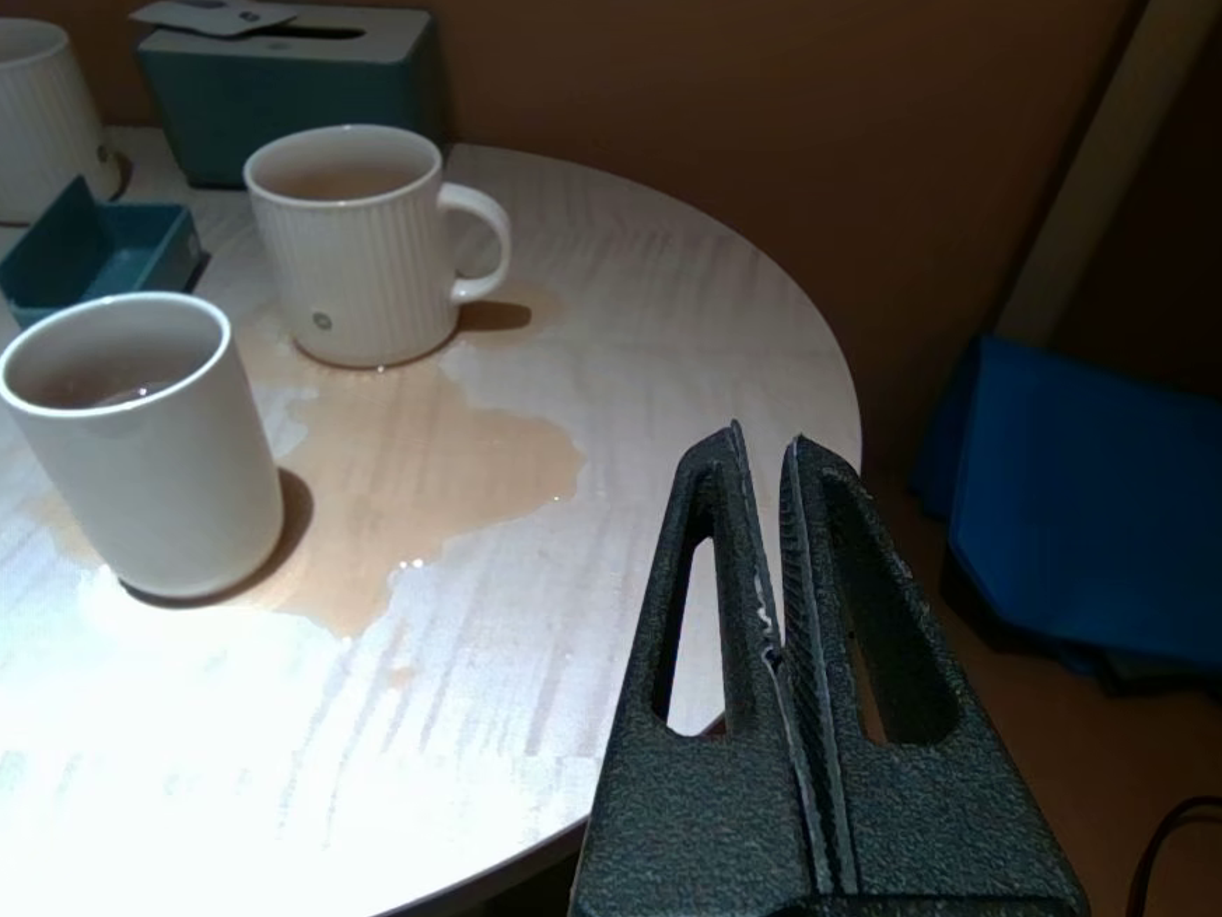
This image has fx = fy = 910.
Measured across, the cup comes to 11.4 centimetres.
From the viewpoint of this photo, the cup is 42.4 centimetres away.
